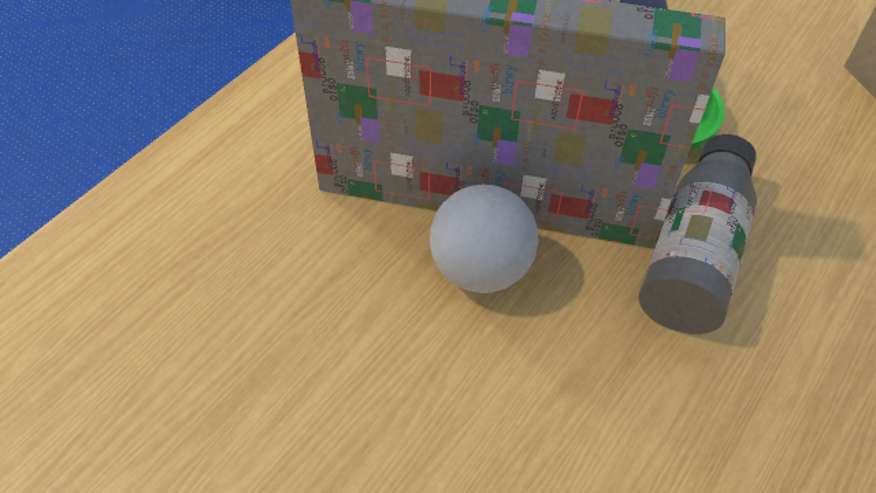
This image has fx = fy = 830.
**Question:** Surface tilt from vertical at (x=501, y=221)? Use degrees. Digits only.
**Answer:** 67

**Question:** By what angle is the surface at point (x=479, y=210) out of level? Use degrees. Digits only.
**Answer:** 10

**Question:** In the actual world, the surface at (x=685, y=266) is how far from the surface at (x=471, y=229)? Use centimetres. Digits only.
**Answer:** 11

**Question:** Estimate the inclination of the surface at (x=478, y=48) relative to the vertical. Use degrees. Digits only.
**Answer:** 0

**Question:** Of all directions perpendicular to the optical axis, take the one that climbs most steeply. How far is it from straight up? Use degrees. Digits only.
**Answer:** 53

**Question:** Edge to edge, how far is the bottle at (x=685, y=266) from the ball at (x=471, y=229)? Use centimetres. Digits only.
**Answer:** 6

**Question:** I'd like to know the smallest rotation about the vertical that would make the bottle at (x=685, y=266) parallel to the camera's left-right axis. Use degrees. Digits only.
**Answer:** 66

